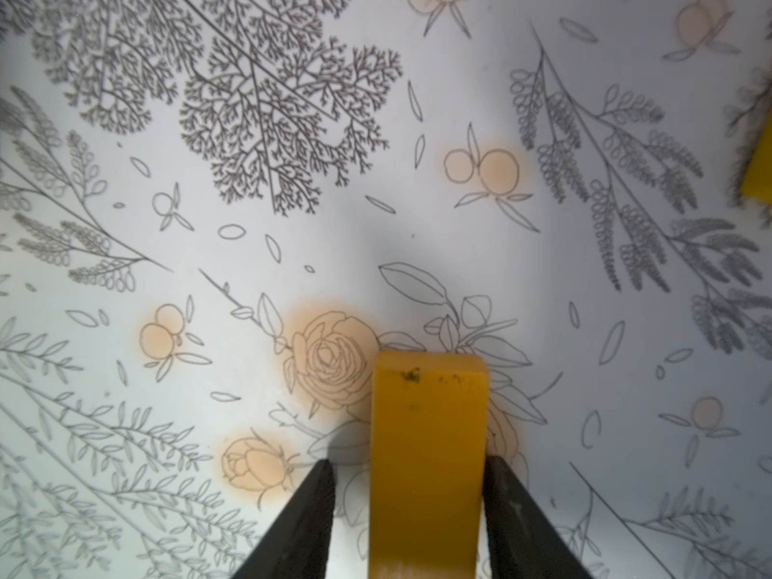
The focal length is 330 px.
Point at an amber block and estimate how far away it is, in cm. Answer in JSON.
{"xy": [426, 441], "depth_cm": 8.2}
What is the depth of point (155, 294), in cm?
9.4
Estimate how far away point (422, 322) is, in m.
0.095
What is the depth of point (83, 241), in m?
0.093
